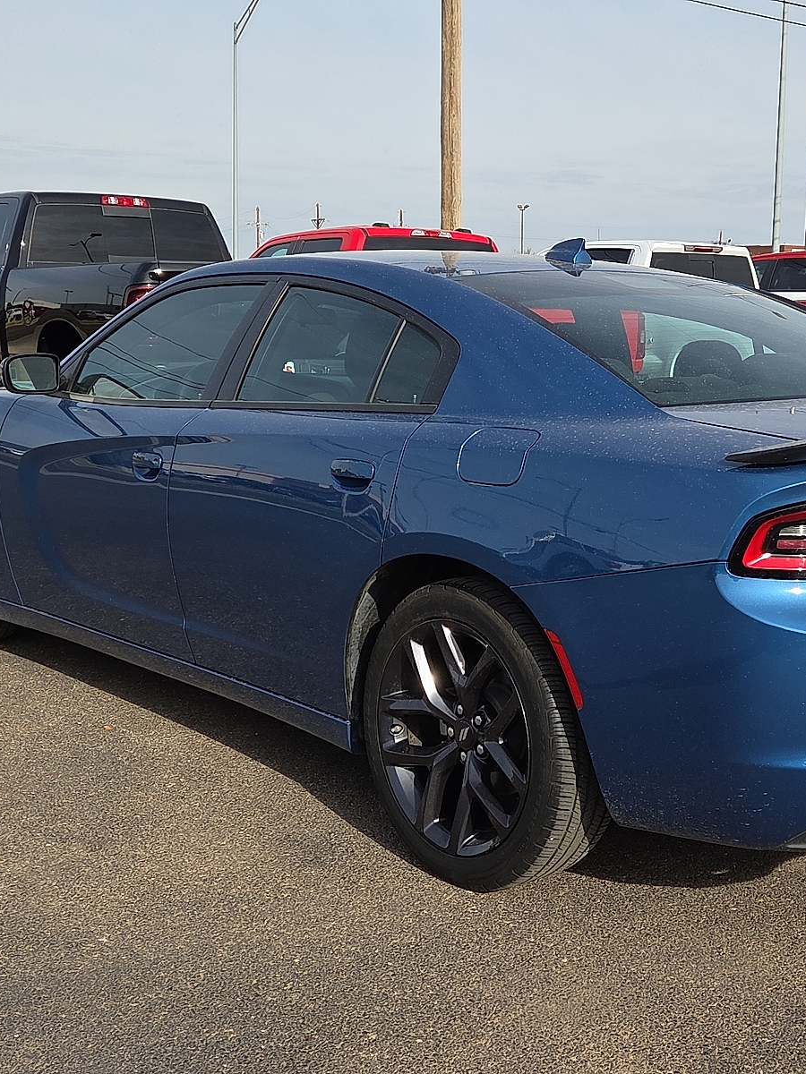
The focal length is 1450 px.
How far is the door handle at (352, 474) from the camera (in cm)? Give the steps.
Edge pixels: (329, 469), (374, 473)
Real span ≈ 10.7 cm
Span in the image = √((374 − 329)² + (473 − 469)²) = 45 px
Distance = focal length × real span / span in the image = 1450 × 10.7 / 45 = 344.8 cm
